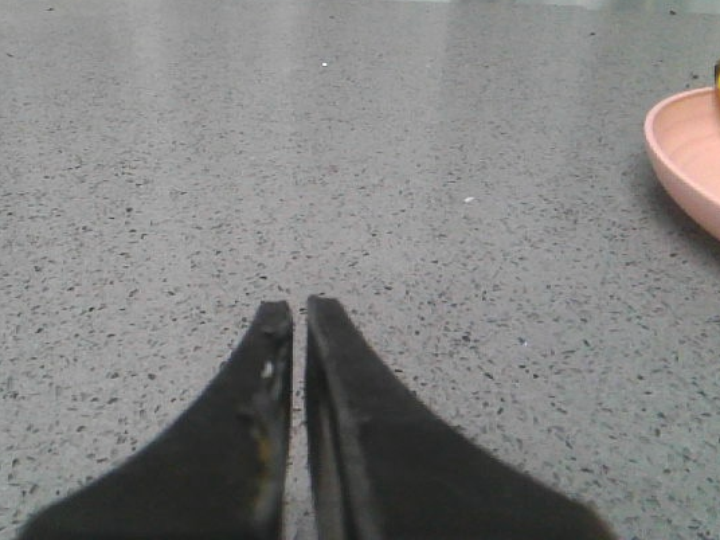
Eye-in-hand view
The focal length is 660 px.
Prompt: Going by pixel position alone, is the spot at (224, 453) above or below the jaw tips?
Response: In the frame, the spot at (224, 453) is below the jaw tips.

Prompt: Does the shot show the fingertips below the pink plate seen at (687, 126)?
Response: Yes.

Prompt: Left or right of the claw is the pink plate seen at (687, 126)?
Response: Right, that's it.

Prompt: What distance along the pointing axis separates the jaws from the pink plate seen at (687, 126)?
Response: Roughly 22.7 cm.

